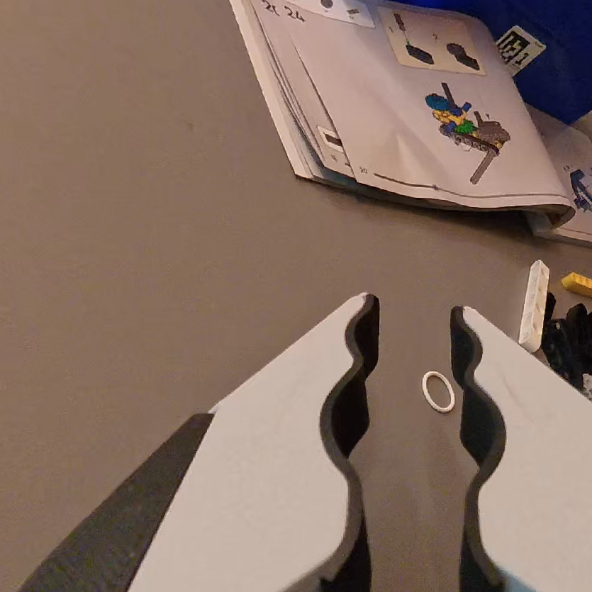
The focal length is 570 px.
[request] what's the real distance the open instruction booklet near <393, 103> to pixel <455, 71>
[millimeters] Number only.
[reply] 57
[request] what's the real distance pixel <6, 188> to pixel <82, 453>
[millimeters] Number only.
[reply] 68
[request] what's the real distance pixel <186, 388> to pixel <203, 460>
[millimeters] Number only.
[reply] 65
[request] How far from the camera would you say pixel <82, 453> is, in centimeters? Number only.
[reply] 13.3
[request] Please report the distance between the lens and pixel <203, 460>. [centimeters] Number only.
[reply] 9.0
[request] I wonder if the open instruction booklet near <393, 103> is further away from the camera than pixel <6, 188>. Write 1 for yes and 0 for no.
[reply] 1
